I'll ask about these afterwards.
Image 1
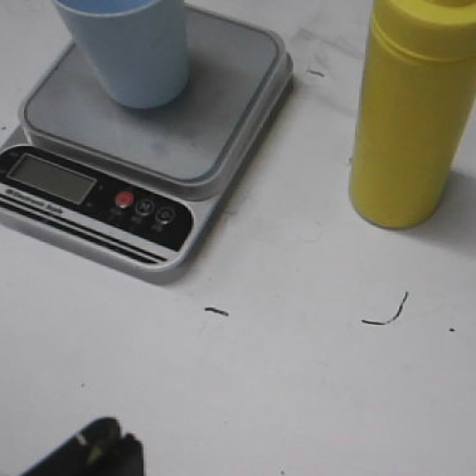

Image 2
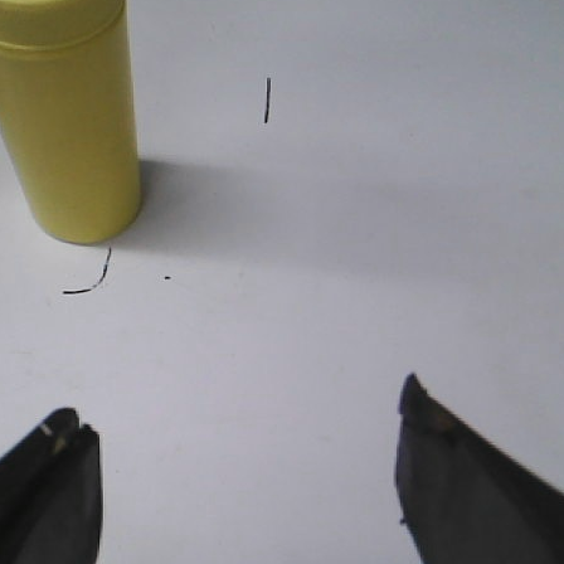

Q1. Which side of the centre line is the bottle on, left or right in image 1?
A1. right

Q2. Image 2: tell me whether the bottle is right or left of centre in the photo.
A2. left

